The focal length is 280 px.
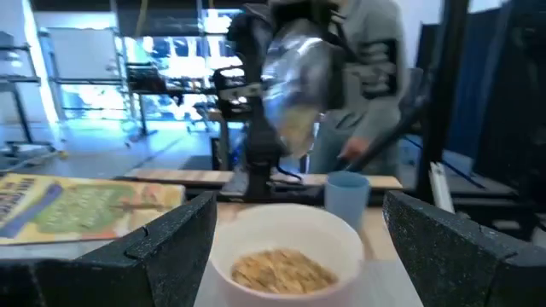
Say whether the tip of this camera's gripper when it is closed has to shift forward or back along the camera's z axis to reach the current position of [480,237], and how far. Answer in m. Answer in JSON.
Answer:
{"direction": "back", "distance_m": 0.042}

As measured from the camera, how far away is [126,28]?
4.209m

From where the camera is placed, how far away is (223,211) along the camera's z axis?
23.14 inches

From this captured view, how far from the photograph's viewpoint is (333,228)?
382 millimetres

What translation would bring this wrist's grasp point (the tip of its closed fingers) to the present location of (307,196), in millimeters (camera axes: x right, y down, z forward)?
(60, 69, 495)

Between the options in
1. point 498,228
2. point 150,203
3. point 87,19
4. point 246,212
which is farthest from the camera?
point 87,19

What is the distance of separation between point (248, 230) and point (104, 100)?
4.893m

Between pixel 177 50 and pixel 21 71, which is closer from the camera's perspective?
pixel 21 71

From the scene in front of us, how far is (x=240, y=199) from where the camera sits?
62.2 centimetres

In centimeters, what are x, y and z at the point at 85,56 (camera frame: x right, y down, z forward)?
(-292.4, -153.5, 421.1)

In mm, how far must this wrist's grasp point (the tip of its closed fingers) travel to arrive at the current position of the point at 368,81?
210

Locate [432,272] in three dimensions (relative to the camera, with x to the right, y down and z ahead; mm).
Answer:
(45, 34, 79)

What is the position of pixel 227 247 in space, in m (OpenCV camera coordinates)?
(-0.064, 0.122, 0.366)

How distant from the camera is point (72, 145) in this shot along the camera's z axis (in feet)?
12.680

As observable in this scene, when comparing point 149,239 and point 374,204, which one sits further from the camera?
point 374,204

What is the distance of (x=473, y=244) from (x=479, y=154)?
3608 mm

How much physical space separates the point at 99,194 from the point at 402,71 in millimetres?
528

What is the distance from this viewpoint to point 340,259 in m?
0.359

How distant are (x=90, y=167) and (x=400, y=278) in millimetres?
3553

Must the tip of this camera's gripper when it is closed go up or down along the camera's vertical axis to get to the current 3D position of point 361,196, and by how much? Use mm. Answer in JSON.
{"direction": "down", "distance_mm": 48}

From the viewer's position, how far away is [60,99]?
170.65 inches

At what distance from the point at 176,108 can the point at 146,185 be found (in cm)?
418.8

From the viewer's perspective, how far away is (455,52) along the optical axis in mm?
508

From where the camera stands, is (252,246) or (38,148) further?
(38,148)

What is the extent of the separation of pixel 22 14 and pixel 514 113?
6337 millimetres

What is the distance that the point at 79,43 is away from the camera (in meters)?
4.172

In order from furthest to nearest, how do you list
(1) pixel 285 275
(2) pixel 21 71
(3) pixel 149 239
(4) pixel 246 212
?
(2) pixel 21 71 > (4) pixel 246 212 > (1) pixel 285 275 > (3) pixel 149 239
